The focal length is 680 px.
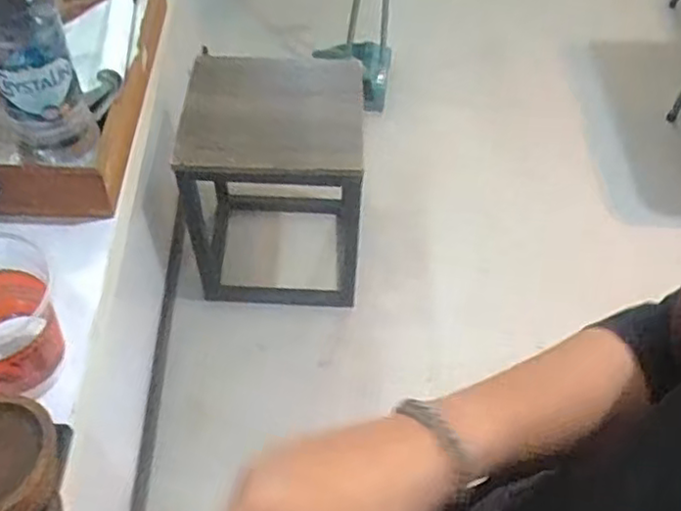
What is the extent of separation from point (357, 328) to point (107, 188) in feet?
3.878

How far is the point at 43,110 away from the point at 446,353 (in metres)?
1.518

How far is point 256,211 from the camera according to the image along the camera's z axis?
67.84 inches

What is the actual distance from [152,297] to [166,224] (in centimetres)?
16.4

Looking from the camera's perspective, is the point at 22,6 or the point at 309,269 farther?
the point at 309,269

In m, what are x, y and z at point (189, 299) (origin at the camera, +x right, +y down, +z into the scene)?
(-0.346, 0.100, 1.556)

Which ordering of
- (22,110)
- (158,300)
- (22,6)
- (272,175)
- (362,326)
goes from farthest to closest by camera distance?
1. (362,326)
2. (158,300)
3. (272,175)
4. (22,110)
5. (22,6)

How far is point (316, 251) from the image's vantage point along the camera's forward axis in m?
1.821

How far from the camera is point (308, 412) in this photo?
1786 millimetres

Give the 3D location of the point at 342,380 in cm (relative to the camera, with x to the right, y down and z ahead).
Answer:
(0.6, 32.8, 178.8)

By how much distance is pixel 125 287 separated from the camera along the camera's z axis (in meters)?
1.494

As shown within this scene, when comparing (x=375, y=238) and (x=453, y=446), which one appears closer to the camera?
(x=453, y=446)

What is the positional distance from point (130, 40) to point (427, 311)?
141.5 cm

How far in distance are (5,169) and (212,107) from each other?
29.36 inches

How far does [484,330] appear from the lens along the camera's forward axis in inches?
79.24

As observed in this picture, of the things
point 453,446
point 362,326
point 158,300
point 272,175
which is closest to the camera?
point 453,446

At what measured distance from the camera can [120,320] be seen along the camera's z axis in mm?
1492

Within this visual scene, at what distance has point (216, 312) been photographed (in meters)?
1.586

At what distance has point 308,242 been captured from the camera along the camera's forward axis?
5.912 ft

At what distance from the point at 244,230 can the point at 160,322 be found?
335mm

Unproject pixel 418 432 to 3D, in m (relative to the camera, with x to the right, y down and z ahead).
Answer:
(0.035, 0.080, 0.308)

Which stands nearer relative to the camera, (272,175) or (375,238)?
(272,175)

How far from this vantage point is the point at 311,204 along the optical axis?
1.742 meters
